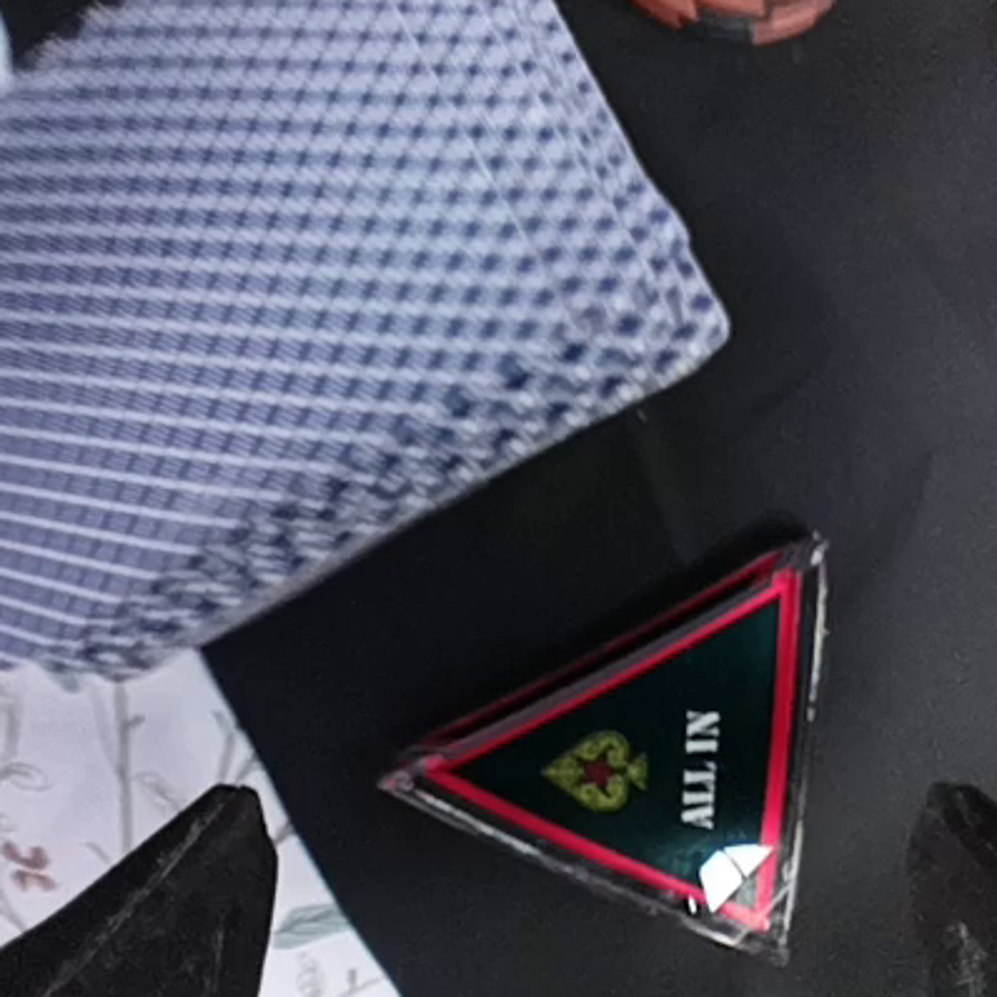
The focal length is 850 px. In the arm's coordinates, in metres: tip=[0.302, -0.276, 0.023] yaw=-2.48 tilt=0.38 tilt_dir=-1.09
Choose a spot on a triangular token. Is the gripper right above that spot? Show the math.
Triangular token: at (642, 770)
Where the gripper would land: (582, 766)
Error right in the image ≈ 0.009 m
Error up in the image ≈ -0.002 m
Image right, in the arm's axes = (cos(yaw), sin(yaw)) = (cos(-2.48), sin(-2.48)) = (-0.789, -0.614)
Image up, in the arm's axes = (-sin(yaw), cos(yaw)) = (0.614, -0.789)
Move = error right × image right + error up × image up = 0.009 × (-0.789, -0.614) + (-0.002) × (0.614, -0.789) = (-0.008, -0.004) m
New position = tip + move = (0.302, -0.276) + (-0.008, -0.004) = (0.294, -0.280) m
Length of the move = √((-0.008)² + (-0.004)²) = 0.009 m
Lined up (within 0.02 m)? 0.009 < 0.02, so yes
